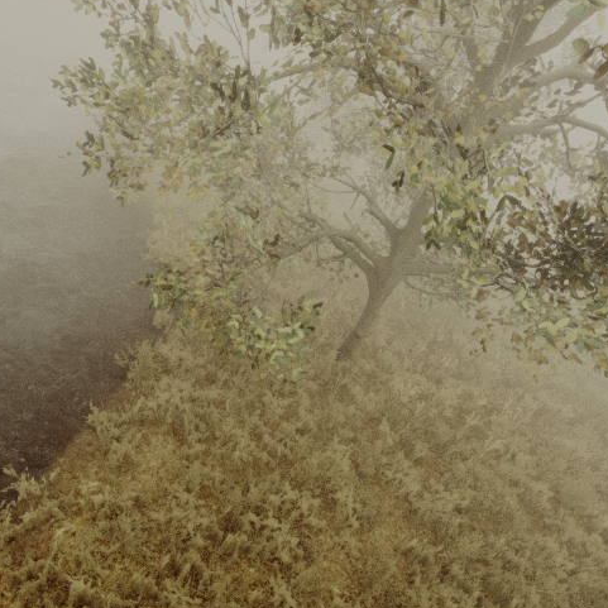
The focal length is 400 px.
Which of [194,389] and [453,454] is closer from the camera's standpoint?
[194,389]

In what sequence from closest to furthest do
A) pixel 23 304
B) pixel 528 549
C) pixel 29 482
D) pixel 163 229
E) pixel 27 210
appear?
pixel 29 482
pixel 528 549
pixel 23 304
pixel 27 210
pixel 163 229

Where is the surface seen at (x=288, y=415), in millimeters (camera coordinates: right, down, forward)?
(-255, 1815, 6427)

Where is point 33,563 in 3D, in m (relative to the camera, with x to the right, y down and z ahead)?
(-2.45, 2.35, 3.44)

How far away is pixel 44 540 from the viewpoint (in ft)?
12.6

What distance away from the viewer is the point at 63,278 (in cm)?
727

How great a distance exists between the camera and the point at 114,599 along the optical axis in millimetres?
3405

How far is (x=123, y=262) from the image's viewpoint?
27.3ft

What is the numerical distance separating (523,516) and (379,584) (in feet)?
8.33

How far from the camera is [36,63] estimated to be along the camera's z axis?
62.6 feet

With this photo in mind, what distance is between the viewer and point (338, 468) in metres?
5.37

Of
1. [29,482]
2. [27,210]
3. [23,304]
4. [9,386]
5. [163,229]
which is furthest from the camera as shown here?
[163,229]

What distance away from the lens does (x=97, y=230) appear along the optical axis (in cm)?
900

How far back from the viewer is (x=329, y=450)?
17.7 feet

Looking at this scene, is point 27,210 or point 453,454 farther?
point 27,210

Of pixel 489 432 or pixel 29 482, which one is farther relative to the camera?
pixel 489 432

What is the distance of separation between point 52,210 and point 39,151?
11.9ft

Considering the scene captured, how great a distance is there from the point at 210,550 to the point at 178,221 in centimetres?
765

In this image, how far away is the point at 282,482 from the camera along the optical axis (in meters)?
4.84

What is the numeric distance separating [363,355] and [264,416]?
10.2ft

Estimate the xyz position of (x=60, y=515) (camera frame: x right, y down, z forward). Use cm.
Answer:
(-255, 221, 401)

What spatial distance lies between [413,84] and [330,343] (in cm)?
544

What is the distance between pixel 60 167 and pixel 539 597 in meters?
13.4
